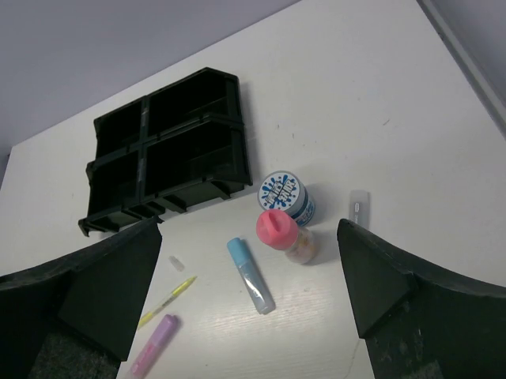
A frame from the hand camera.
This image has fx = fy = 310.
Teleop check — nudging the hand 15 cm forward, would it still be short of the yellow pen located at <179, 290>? no
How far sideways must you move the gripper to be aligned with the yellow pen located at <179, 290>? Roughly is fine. 5 in left, roughly.
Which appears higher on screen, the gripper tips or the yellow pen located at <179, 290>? The gripper tips are higher in the picture.
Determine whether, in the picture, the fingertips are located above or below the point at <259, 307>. The fingertips appear above the point at <259, 307> in the picture.
